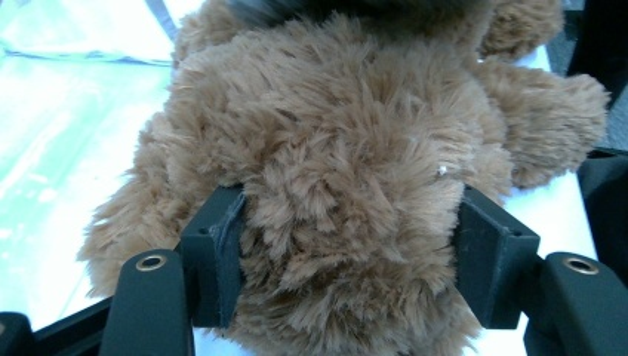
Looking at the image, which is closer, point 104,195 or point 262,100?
point 262,100

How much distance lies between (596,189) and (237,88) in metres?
0.329

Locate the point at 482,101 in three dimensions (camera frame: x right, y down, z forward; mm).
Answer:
(51, -23, 96)

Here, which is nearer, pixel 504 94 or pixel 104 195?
pixel 504 94

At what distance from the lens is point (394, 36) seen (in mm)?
97

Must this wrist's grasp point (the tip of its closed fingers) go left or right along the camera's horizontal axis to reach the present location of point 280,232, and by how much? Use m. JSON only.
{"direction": "left", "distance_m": 0.019}

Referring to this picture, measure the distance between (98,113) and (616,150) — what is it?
54.4 cm

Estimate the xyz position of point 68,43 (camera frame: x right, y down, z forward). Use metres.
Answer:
(-0.222, -0.122, 0.290)

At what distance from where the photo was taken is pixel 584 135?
5.67 inches

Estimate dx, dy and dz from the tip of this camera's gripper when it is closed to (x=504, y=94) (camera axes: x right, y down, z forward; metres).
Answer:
(0.070, -0.042, 0.021)

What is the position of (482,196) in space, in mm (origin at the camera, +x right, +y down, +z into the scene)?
(44, 5, 83)

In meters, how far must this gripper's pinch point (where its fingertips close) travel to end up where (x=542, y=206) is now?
0.135

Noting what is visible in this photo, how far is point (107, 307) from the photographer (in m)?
0.060

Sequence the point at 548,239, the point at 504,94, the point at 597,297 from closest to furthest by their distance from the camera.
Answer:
1. the point at 597,297
2. the point at 504,94
3. the point at 548,239

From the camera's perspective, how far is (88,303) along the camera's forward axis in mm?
179

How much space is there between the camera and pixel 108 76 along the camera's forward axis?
26.9 centimetres

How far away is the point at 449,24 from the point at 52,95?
307 mm

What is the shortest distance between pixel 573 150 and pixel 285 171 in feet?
0.485

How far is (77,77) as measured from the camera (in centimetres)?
27.2

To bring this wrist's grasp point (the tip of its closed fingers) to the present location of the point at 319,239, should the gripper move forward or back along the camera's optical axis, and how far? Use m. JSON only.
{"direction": "back", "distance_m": 0.033}

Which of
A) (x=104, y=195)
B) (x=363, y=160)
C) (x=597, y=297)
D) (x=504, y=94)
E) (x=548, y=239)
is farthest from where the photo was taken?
(x=104, y=195)

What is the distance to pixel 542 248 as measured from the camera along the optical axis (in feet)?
0.548

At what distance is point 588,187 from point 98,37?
460 millimetres

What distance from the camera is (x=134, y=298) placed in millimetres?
54

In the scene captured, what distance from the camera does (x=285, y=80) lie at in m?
0.090

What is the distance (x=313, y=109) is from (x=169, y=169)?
4.5 centimetres

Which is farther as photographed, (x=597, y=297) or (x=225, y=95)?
(x=225, y=95)
